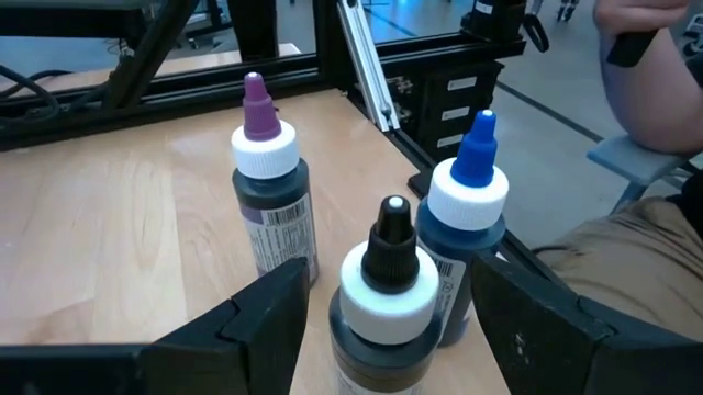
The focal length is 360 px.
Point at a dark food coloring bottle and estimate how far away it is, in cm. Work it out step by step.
Pixel: (269, 177)
Edge pixels: (233, 183), (308, 175)
Size in the image = sqrt((308 - 233)**2 + (183 - 175)**2) = 75 px
Real size ~ 3.2 cm
Distance from the camera = focal length * real size / size in the image = 360 * 3.2 / 75 = 15.4 cm
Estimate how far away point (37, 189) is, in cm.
27.4
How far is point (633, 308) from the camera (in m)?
0.413
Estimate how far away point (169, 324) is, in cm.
18.7
